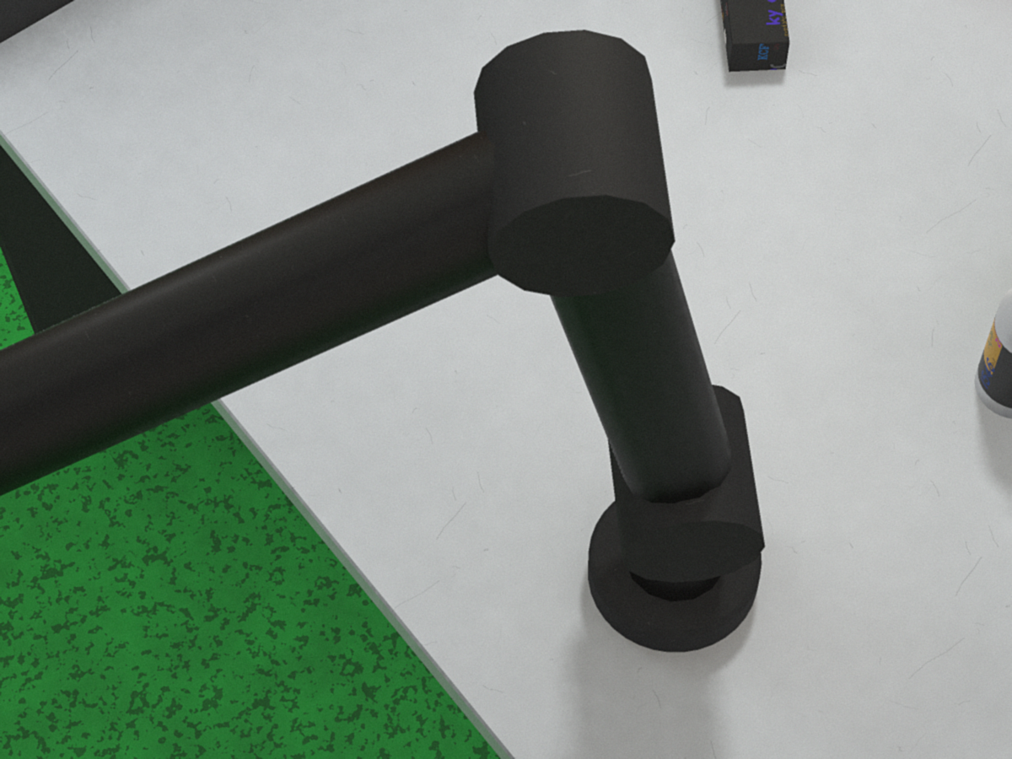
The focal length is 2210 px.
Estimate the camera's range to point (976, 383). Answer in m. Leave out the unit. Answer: 1.67
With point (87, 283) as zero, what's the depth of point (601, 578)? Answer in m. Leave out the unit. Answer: -0.62
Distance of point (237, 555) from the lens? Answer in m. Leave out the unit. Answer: 2.28
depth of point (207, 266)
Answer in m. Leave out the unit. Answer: 1.15
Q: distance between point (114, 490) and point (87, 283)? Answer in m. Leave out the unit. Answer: 0.25
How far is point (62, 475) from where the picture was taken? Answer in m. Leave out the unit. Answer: 2.32
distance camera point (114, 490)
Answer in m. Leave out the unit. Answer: 2.31
